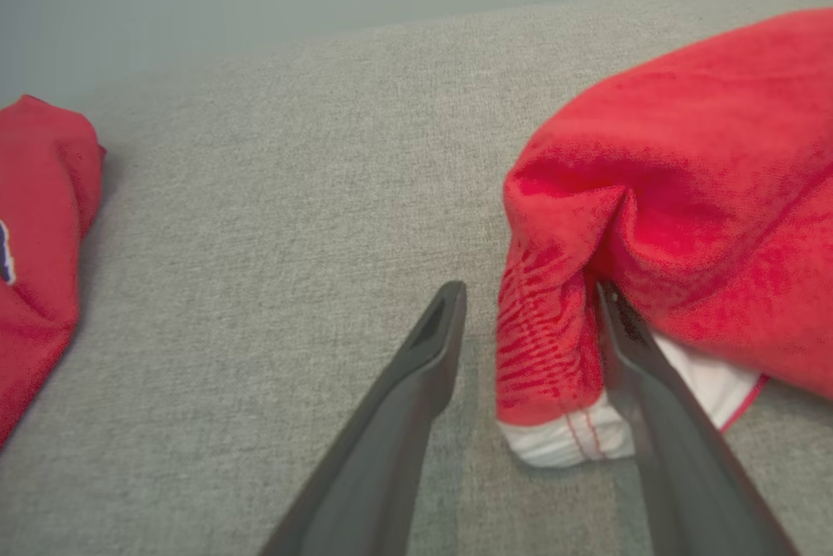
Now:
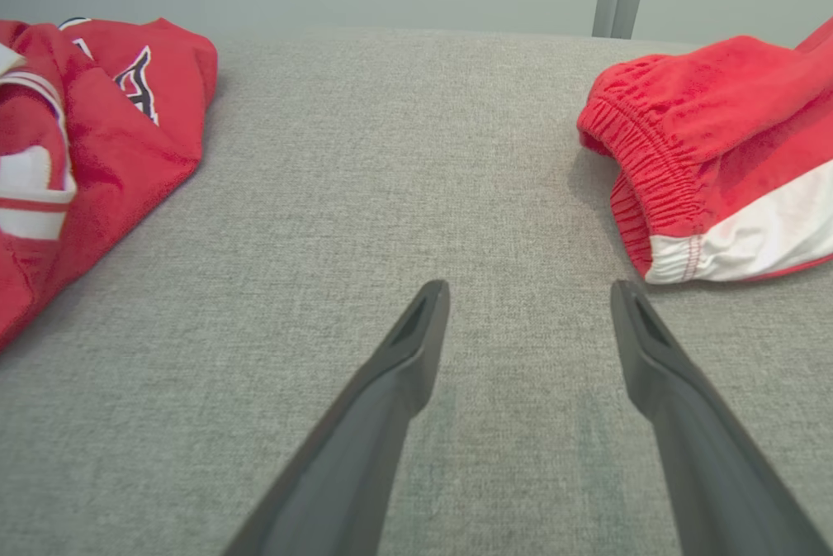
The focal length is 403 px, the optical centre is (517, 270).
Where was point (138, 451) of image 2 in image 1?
out of view
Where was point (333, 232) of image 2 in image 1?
[260, 435]
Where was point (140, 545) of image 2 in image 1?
out of view
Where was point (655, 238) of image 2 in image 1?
moved
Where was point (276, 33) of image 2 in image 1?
[187, 73]
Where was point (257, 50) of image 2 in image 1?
[163, 105]
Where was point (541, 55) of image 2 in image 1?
[530, 45]
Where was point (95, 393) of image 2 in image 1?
out of view
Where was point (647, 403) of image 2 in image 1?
on the gripper
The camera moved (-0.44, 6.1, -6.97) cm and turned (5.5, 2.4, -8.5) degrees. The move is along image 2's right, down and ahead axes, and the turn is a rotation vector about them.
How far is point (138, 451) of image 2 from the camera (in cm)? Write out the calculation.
In image 1: out of view, so can't triangulate
Depth by eye ≈ 11.7 cm
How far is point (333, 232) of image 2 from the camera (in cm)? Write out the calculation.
In image 1: (260, 435)
Lens distortion: small
Without the rotation = (260, 435) rotated by (-5.5, -2.4, 8.5) degrees = (198, 443)
Parallax in y = 443 − 232 = 211 px
Pixels from centre = 443 − 270 = 173 px
Depth = (focal length × move down − pixels from centre × move ahead) ÷ parallax = (403 × 6.1 − 173 × (-6.97)) ÷ 211 = (2458.3 − (-1205.81)) ÷ 211 = 3664.11 ÷ 211 = 17.4 cm
